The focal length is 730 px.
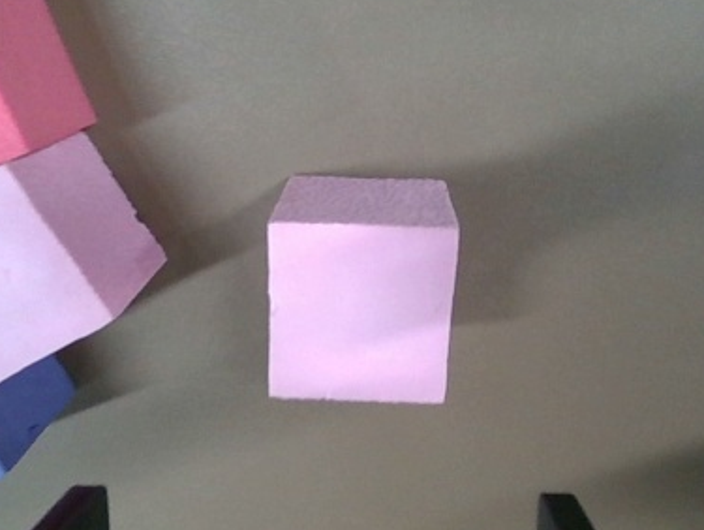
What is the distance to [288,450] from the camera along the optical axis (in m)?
0.32

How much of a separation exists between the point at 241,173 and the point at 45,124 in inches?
2.84

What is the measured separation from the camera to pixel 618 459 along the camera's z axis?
316 mm

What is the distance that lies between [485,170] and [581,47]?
0.06 m

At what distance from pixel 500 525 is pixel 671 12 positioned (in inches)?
8.94

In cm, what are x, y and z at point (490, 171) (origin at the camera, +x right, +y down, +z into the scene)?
(5.3, -3.5, 27.6)

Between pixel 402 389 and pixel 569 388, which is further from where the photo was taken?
pixel 569 388

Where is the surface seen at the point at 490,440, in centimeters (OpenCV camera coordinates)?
(6.1, 7.6, 31.6)

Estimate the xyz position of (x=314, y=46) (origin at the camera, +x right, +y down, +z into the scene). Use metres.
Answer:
(-0.014, -0.079, 0.263)

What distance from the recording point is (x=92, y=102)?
0.28 metres

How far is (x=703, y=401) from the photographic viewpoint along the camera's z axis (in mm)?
304

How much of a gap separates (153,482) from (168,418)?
35 millimetres

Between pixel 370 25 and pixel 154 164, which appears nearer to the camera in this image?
pixel 370 25

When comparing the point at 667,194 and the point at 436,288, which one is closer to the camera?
the point at 436,288

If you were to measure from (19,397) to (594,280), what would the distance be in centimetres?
23.1

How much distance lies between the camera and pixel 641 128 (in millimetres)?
267

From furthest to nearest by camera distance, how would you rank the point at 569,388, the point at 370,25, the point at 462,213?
the point at 569,388
the point at 462,213
the point at 370,25

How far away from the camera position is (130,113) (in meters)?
0.28

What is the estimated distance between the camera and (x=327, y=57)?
0.867ft

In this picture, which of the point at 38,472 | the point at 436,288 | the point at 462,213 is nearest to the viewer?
the point at 436,288

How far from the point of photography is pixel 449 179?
27.8 cm

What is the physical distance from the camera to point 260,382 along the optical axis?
312mm

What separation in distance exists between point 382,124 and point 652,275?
0.404 feet
